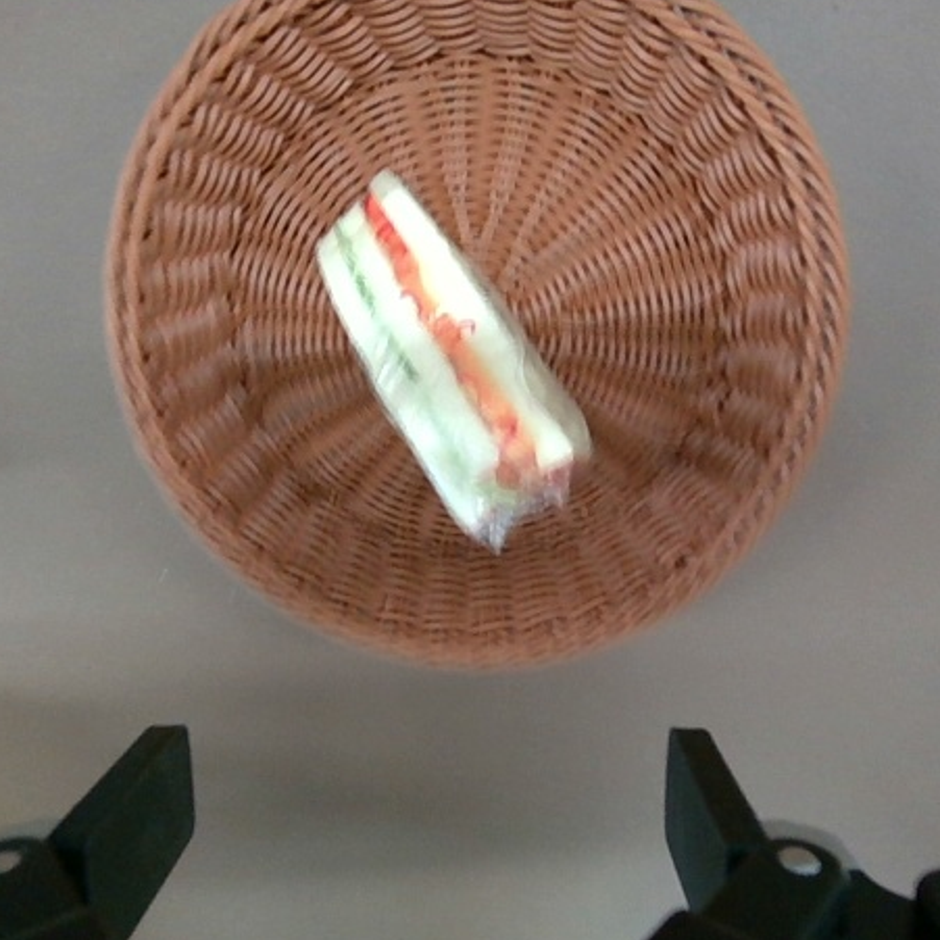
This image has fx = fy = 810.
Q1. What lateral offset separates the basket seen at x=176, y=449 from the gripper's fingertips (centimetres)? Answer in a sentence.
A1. Measured left/right from the fingertips, the basket seen at x=176, y=449 sits 12.3 centimetres left.

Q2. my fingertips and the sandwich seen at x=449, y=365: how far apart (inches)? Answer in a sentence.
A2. Right now, the sandwich seen at x=449, y=365 is 5.9 inches from the gripper tips.

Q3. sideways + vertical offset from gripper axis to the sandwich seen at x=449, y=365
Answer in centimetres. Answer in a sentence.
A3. The sideways and vertical offset from the gripper's axis to the sandwich seen at x=449, y=365 is 0.3 centimetres left and 7.1 centimetres up.

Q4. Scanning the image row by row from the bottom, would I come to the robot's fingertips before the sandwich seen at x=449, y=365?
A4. Yes.

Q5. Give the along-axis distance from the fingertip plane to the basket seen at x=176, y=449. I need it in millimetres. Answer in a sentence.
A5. In the pointing direction, the distance still to close between the jaws and the basket seen at x=176, y=449 is 189 millimetres.

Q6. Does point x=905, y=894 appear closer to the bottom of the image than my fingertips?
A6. Yes.

